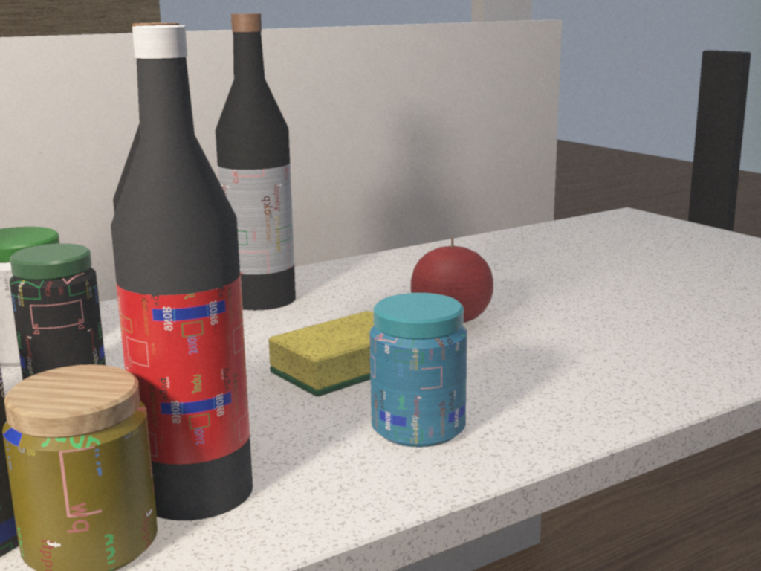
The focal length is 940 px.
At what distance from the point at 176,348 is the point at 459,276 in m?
0.396

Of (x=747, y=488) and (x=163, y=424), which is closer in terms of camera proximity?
(x=163, y=424)

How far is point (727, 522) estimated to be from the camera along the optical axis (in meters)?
1.858

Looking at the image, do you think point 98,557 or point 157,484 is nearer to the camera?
point 98,557

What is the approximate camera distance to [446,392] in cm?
67.3

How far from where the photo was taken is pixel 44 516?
1.701 ft

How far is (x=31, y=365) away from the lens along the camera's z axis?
75.0 centimetres

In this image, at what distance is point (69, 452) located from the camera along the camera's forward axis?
507 mm

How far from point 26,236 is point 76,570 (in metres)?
0.412

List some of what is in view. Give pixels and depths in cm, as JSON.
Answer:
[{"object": "bottle", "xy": [257, 173], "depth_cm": 95.0}, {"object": "jar", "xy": [56, 308], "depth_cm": 73.4}]

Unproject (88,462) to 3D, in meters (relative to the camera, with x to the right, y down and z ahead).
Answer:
(-0.159, 0.096, 0.512)

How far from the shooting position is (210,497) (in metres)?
0.594

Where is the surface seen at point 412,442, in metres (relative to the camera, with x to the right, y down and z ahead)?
(0.023, 0.114, 0.679)

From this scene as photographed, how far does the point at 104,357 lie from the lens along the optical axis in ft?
2.573

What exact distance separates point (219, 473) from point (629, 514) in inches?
57.89

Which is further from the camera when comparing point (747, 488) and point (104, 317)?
point (747, 488)

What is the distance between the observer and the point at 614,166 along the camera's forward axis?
567.4 centimetres

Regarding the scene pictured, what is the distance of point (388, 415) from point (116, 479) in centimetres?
22.0
